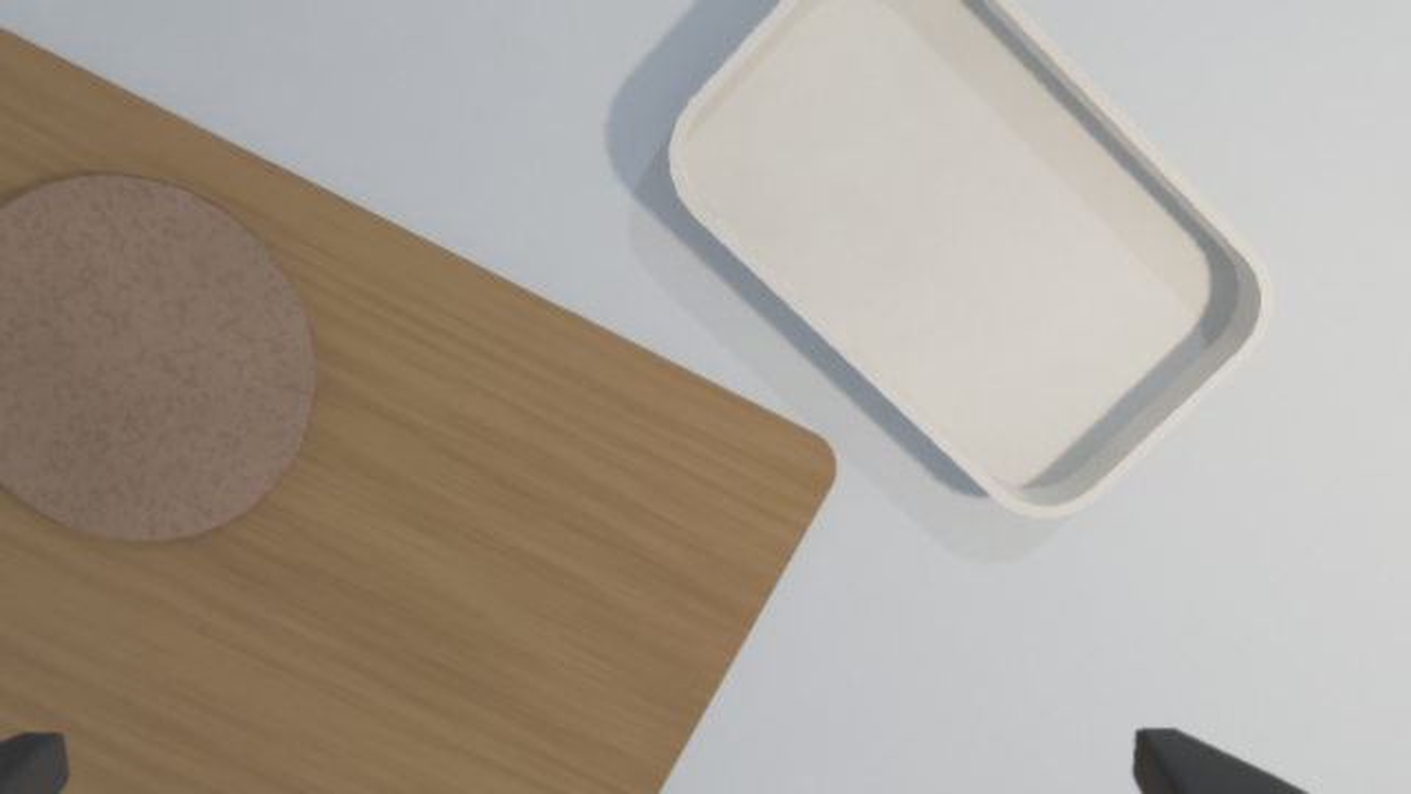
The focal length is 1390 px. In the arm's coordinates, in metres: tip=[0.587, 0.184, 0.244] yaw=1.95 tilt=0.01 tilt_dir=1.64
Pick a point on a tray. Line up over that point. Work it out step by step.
Tray: at (973, 234)
Going straight down, the gripper lands at: (668, 262)
Error right in the picture ≈ 0.078 m
Error up in the picture ≈ 0.007 m
Picture right, in the arm's axes = (cos(yaw), sin(yaw)) = (cos(1.95), sin(1.95)) = (-0.370, 0.929)
Picture up, in the arm's axes = (-sin(yaw), cos(yaw)) = (-0.929, -0.370)
Move = error right × picture right + error up × picture up = 0.078 × (-0.370, 0.929) + 0.007 × (-0.929, -0.370) = (-0.035, 0.070) m
Goal = tip + move = (0.587, 0.184) + (-0.035, 0.070) = (0.552, 0.254) m
Distance to move = √((-0.035)² + 0.070²) = 0.078 m
Lined up before moving (within 0.02 m)? 0.078 ≥ 0.02, so no
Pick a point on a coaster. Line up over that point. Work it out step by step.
Coaster: at (146, 358)
Going straight down, the gripper lands at: (668, 262)
Error right in the picture ≈ -0.137 m
Error up in the picture ≈ -0.024 m
Picture right, in the arm's axes = (cos(yaw), sin(yaw)) = (cos(1.95), sin(1.95)) = (-0.370, 0.929)
Picture up, in the arm's axes = (-sin(yaw), cos(yaw)) = (-0.929, -0.370)
Move = error right × picture right + error up × picture up = -0.137 × (-0.370, 0.929) + (-0.024) × (-0.929, -0.370) = (0.073, -0.118) m
Goal = tip + move = (0.587, 0.184) + (0.073, -0.118) = (0.660, 0.066) m
Distance to move = √(0.073² + (-0.118)²) = 0.139 m
Lined up before moving (within 0.02 m)? 0.139 ≥ 0.02, so no
